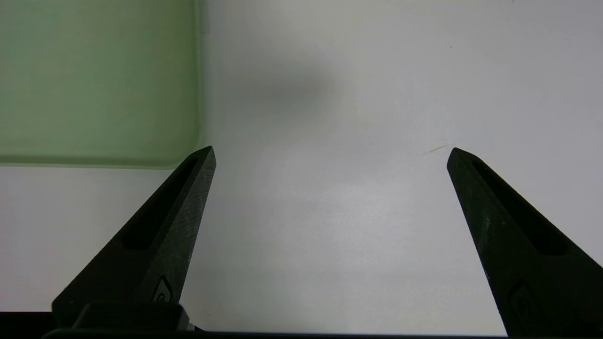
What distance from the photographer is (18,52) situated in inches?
9.46

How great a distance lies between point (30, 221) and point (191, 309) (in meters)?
0.162

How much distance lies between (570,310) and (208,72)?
254mm

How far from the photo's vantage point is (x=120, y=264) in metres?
0.068

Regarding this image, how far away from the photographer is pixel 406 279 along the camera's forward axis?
28.9 centimetres

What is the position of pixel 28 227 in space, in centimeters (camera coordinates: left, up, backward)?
(24.4, -5.0, -26.9)

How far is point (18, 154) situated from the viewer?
25.5cm

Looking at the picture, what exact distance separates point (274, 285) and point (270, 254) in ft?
0.104

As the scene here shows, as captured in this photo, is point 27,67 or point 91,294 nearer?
point 91,294

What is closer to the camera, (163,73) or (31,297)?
(163,73)

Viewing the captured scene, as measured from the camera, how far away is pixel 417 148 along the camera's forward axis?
0.872ft

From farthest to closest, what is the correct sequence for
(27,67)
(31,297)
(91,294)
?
(31,297) → (27,67) → (91,294)

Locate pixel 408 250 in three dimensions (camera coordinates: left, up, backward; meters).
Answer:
(-0.097, -0.074, -0.283)

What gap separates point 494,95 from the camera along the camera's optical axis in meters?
0.259

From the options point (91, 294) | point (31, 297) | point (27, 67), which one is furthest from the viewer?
point (31, 297)

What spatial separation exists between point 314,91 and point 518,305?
0.210 meters

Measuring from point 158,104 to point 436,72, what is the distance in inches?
9.15

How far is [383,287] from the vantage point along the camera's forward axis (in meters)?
0.289

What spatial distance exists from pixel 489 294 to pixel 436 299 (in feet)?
0.170

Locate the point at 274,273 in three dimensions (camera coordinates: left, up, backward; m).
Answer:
(0.027, -0.095, -0.284)

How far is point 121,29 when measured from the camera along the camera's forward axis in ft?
0.787

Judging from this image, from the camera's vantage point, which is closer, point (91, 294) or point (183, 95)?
point (91, 294)

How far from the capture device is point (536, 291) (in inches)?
2.77
